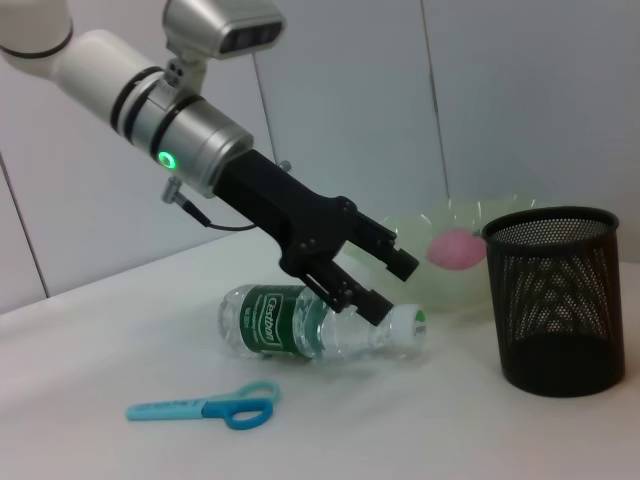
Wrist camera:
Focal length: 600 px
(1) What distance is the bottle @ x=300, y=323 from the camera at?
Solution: 483 millimetres.
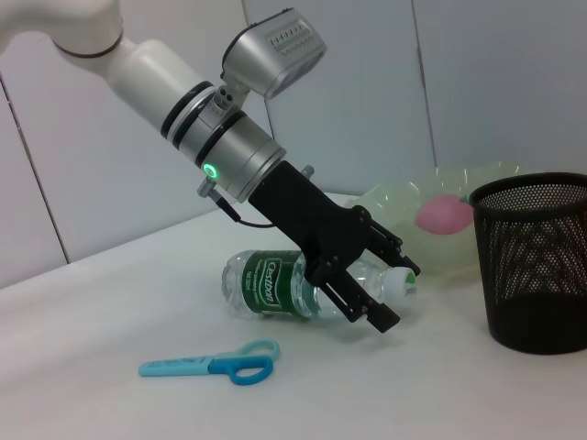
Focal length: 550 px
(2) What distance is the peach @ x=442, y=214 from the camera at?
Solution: 539 millimetres.
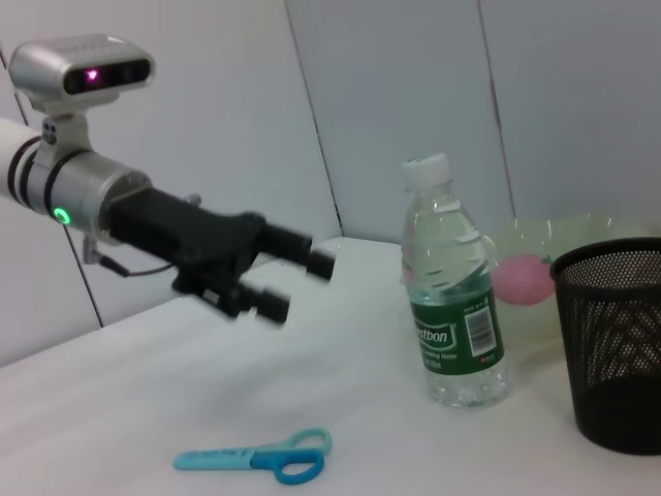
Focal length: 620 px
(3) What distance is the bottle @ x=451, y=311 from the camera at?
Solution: 431 millimetres.
